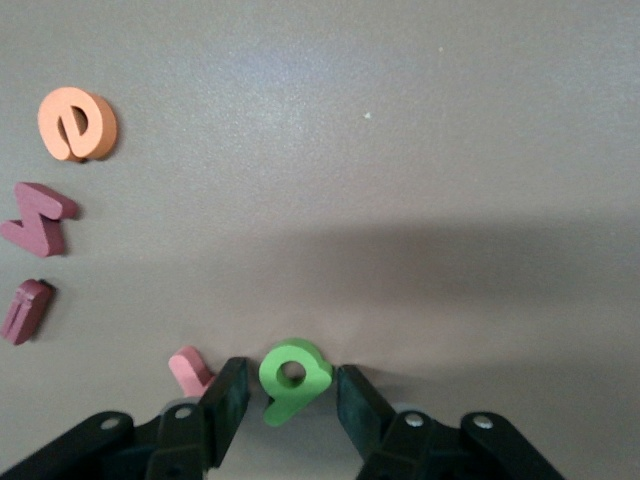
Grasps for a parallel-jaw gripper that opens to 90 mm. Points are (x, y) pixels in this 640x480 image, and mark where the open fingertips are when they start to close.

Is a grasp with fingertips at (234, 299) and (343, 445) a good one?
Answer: No

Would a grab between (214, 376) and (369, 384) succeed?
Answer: No

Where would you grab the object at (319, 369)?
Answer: [[293, 444], [297, 310]]

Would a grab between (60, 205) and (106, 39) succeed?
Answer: No

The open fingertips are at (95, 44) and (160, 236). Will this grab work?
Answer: No

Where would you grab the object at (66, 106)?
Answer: [[57, 36], [105, 210]]

